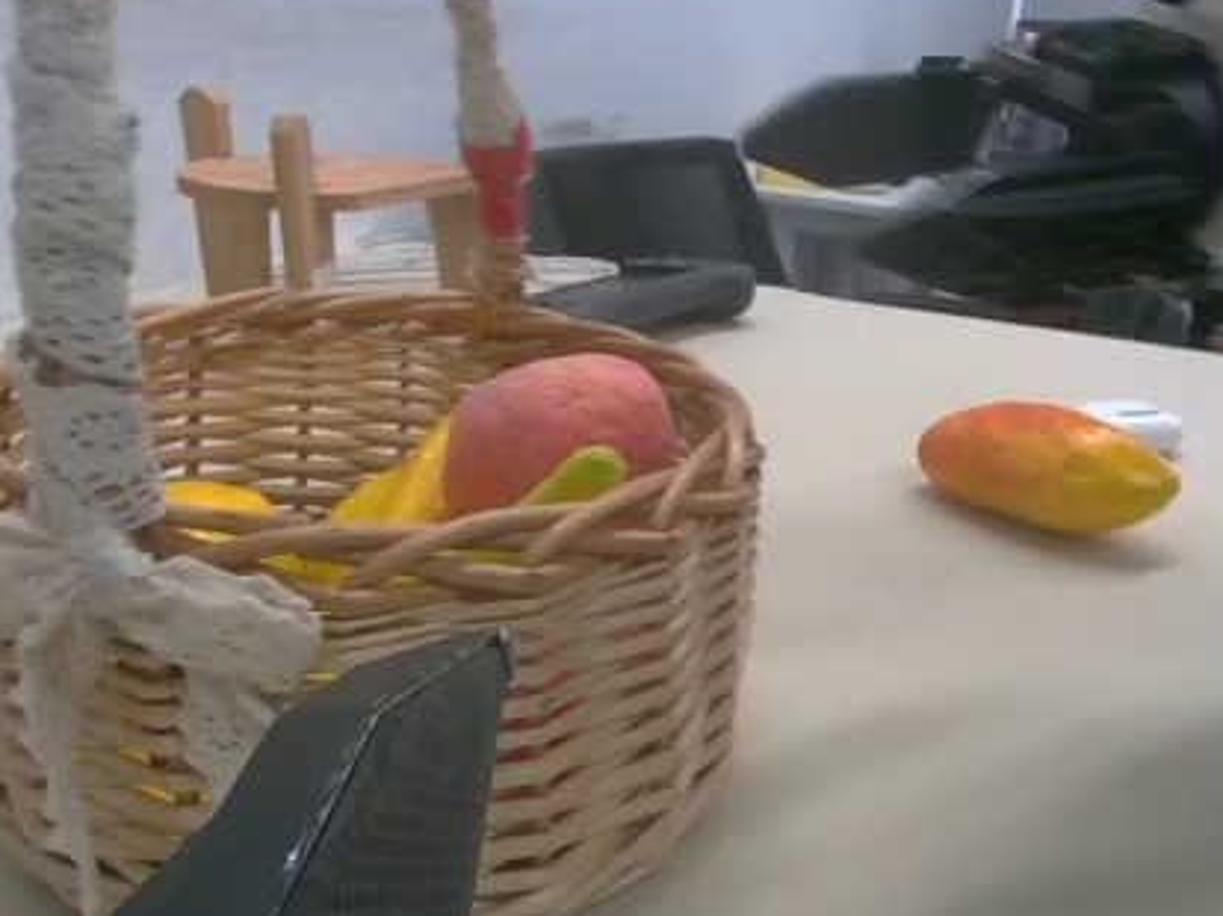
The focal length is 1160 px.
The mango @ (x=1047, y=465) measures 2 inches across.
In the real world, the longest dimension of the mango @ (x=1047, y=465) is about 4 inches.
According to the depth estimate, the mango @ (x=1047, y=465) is 19 inches from the camera.
